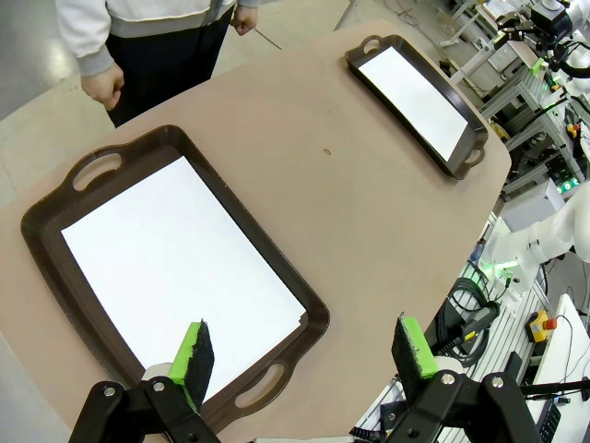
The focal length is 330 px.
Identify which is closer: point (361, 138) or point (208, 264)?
point (208, 264)

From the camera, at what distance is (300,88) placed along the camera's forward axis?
2.054ft

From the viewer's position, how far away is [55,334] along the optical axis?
1.117 feet

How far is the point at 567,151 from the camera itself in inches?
66.02

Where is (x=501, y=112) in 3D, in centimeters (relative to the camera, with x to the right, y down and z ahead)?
(180.6, -109.6, 245.6)

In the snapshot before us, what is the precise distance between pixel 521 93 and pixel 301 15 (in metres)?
1.695

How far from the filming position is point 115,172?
0.436 meters

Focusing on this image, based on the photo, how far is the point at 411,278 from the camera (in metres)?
0.584

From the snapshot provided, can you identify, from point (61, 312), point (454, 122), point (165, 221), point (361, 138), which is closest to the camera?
point (61, 312)

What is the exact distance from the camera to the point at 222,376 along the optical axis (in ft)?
1.343

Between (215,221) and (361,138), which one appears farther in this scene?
(361,138)

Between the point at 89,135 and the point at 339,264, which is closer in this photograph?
the point at 339,264

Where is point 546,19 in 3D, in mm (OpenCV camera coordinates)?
(434, -378, 376)

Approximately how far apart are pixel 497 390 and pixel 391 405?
24.94 inches

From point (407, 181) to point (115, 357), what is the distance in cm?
60.6

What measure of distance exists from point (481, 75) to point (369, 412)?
3759 mm

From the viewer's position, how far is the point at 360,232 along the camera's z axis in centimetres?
57.0

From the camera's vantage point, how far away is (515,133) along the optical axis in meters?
2.341

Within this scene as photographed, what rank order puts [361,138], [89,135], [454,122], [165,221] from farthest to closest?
[89,135]
[454,122]
[361,138]
[165,221]

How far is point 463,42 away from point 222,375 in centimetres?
440.3

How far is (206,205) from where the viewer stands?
0.476 metres

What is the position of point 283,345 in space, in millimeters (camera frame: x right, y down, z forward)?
(-24, 158, 454)

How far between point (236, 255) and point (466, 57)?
3.948 m
